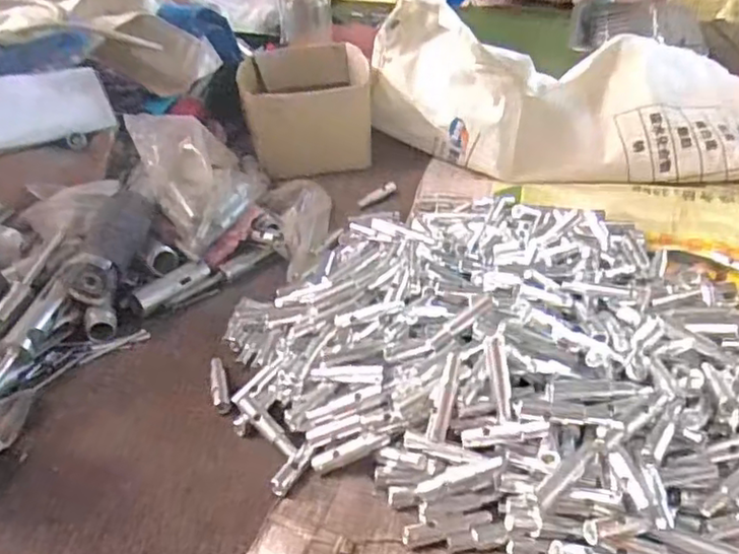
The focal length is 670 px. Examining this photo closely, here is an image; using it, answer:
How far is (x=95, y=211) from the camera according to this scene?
0.612 m

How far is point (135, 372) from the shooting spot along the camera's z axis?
50.8 centimetres

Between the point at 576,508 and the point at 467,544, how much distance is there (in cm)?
6.5

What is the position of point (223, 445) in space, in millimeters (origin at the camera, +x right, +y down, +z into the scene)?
(-96, 112, 440)

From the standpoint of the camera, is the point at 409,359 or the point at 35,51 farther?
the point at 35,51

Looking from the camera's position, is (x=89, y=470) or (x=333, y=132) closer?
(x=89, y=470)

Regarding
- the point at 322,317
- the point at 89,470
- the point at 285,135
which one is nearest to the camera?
the point at 89,470

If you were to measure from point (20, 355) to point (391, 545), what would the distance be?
30.5cm

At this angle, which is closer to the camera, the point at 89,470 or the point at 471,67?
the point at 89,470

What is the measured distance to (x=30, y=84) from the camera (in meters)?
0.647

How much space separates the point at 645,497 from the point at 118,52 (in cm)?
64.6

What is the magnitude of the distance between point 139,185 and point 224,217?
8.6cm

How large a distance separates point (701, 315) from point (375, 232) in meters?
0.278

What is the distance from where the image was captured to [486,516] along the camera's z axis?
38.1 centimetres

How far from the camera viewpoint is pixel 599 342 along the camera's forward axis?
0.412m

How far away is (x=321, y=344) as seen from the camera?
45.8 centimetres

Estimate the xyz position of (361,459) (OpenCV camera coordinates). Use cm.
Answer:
(-0.5, 11.3, 41.4)

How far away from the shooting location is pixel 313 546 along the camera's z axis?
37.4cm

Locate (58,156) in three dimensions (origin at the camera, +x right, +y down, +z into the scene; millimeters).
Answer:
(-306, -118, 654)

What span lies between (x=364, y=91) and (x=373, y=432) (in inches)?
18.29

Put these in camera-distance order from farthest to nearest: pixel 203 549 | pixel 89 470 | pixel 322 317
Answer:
pixel 322 317, pixel 89 470, pixel 203 549

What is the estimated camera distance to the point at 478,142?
2.288 feet

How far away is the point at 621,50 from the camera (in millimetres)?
733
